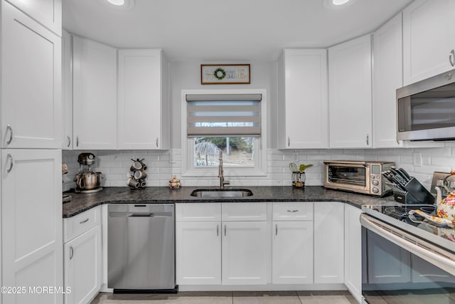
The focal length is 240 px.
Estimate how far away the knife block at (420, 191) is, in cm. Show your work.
Edge pixels: (406, 197), (434, 197)
Physical size ≈ 20.6 cm
Apparent size = 434 - 406 = 28 px
Distance from the camera = focal length * physical size / apparent size = 240 * 20.6 / 28 = 176.6 cm
